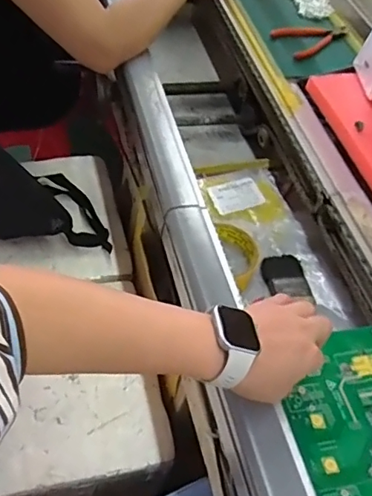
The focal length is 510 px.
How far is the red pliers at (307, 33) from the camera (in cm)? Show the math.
Edges: (269, 35), (345, 35)
Physical size across the line of sight ≈ 12.5 cm
Size in the image = 345 - 269 = 76 px
Distance from the camera = focal length * physical size / size in the image = 510 * 12.5 / 76 = 83.9 cm
